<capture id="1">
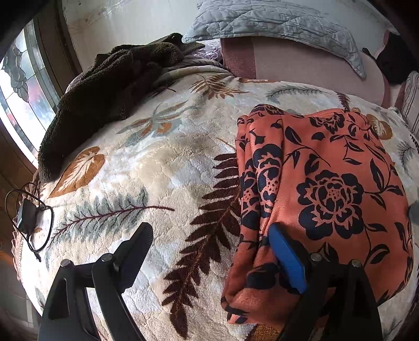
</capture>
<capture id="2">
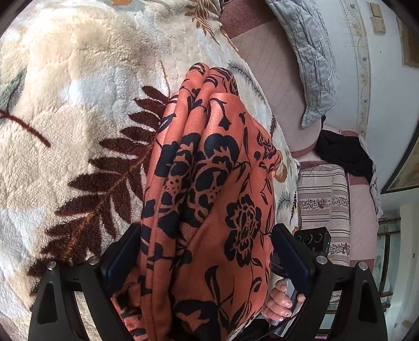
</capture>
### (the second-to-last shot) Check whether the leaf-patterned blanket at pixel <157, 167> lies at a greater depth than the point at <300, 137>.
Yes

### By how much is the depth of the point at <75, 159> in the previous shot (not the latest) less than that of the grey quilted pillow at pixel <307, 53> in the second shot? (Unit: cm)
5.8 cm

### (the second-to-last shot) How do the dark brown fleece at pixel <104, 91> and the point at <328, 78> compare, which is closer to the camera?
The dark brown fleece at pixel <104, 91>

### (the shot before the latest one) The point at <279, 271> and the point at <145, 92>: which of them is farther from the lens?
The point at <145, 92>

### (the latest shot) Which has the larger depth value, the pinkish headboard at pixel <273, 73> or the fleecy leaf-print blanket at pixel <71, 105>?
The pinkish headboard

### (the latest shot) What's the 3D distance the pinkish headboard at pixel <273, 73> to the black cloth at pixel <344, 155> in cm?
Roughly 66.2 cm

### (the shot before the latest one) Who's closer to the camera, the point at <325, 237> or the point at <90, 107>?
The point at <325, 237>

